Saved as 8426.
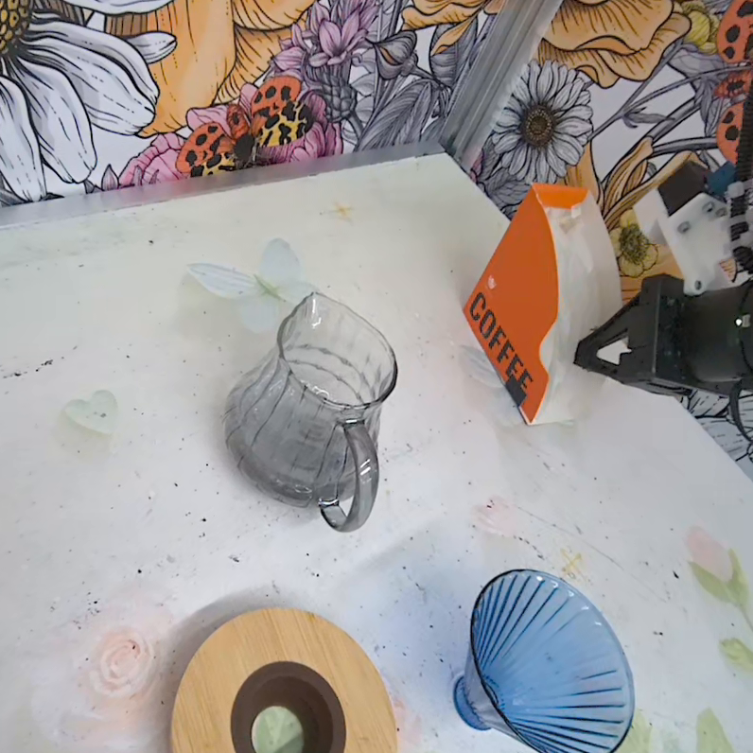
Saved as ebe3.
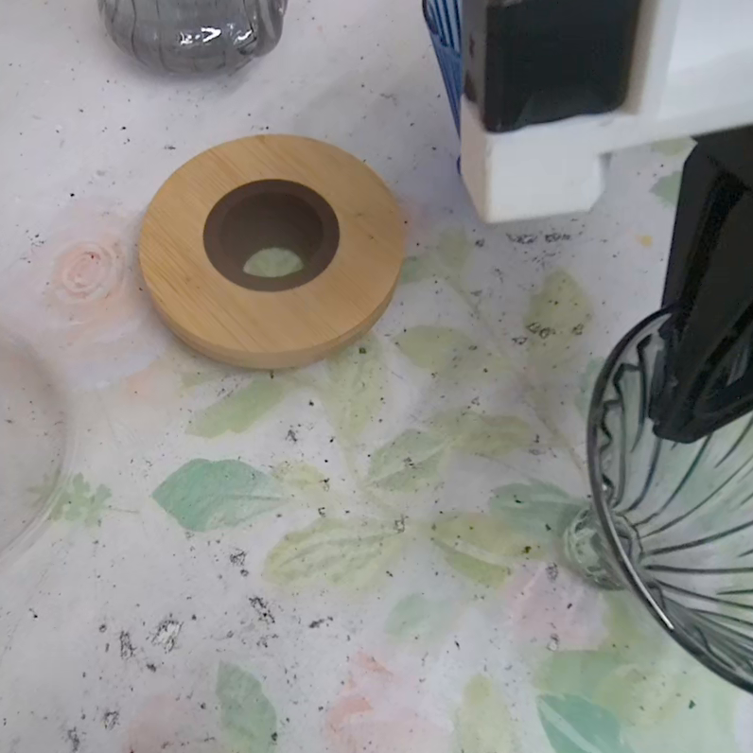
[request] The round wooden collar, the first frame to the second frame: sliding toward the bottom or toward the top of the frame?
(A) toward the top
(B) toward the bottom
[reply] A
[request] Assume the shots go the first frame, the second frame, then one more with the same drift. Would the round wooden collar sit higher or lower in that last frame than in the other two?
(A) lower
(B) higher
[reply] B
